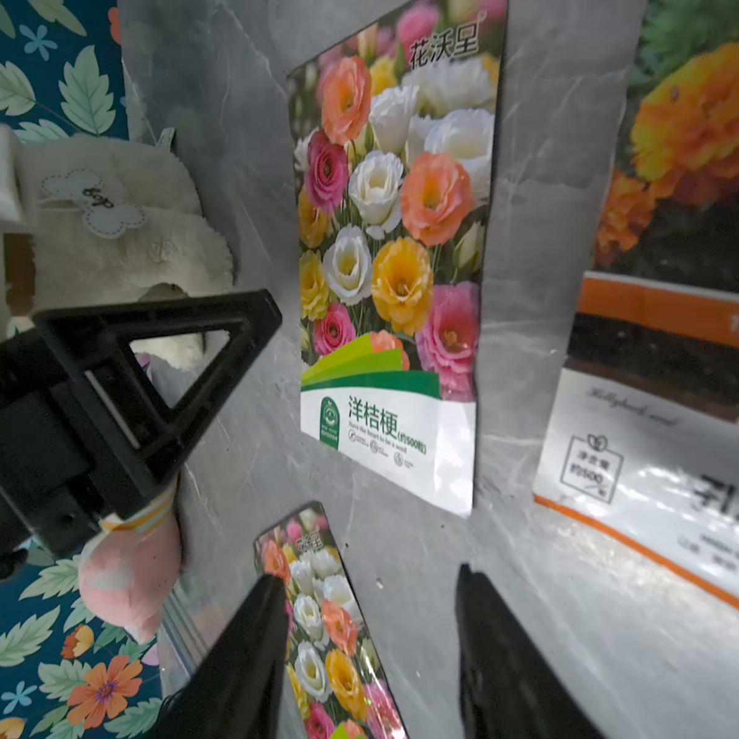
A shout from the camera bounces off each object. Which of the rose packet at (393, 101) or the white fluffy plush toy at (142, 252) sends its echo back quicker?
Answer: The rose packet.
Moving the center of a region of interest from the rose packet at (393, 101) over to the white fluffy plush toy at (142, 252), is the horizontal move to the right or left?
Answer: Left.
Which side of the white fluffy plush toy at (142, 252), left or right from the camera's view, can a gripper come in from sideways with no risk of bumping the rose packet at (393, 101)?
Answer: Left.
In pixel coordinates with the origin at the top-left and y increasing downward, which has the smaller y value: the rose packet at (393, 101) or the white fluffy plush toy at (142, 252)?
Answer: The rose packet.
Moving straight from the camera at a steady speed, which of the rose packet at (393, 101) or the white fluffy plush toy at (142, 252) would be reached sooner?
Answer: The rose packet.
